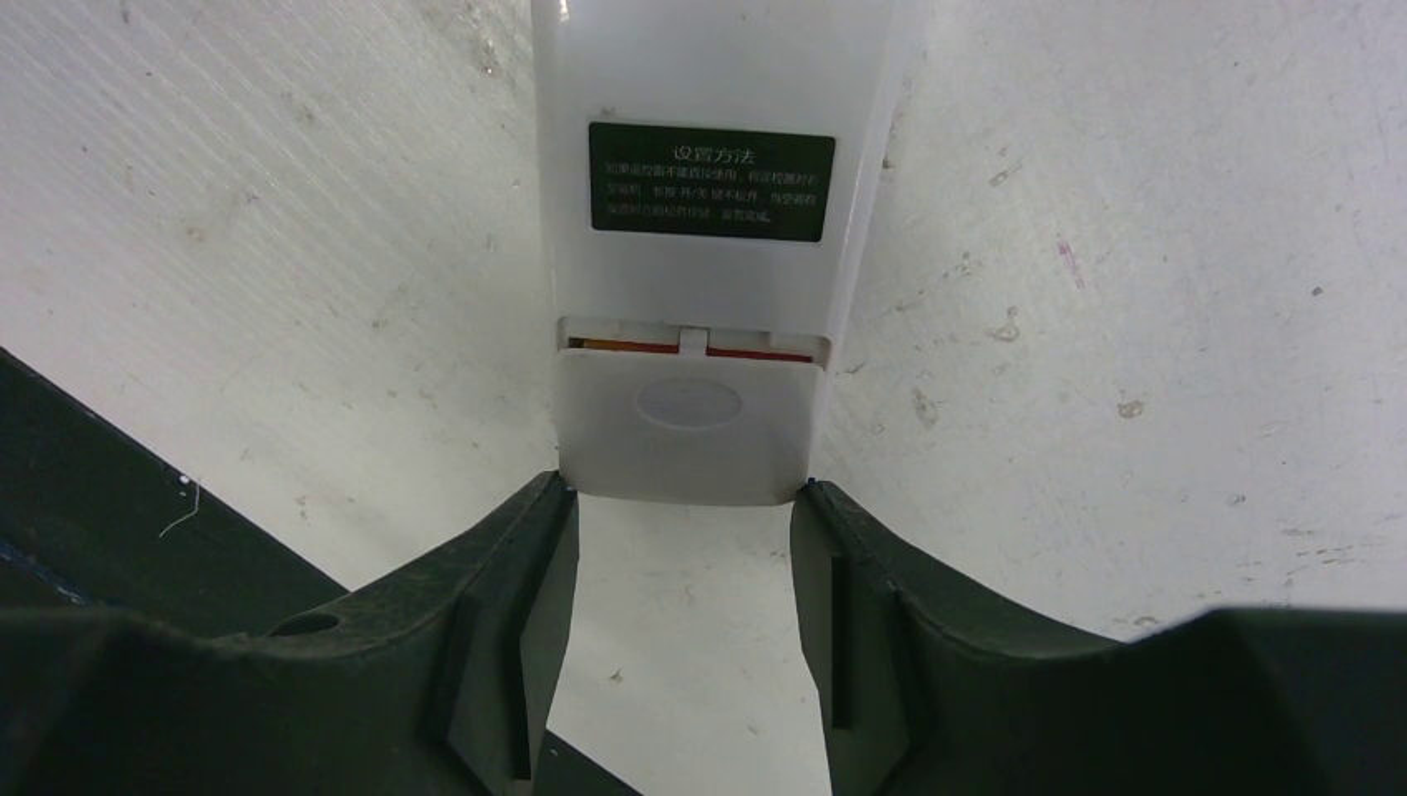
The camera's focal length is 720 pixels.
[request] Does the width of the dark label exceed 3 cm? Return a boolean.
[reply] false
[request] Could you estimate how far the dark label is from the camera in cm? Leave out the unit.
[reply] 10.9
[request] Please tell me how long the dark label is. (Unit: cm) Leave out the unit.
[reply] 3.6
